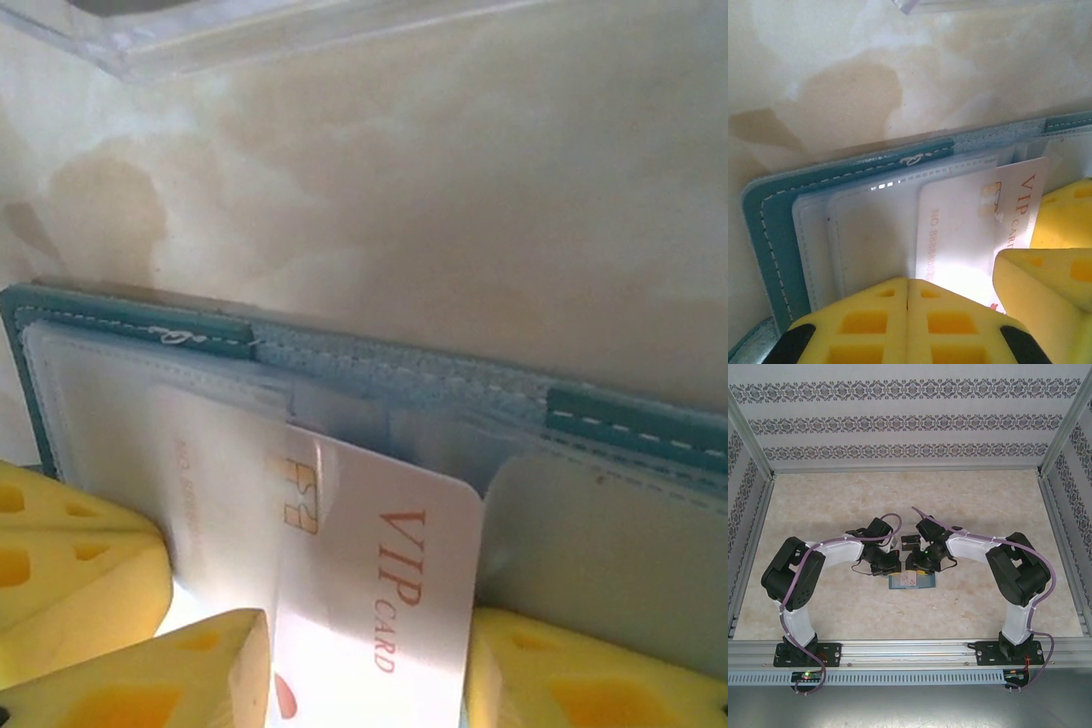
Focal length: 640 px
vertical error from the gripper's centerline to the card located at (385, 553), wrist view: up 1.6 cm
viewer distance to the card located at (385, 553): 8.6 cm
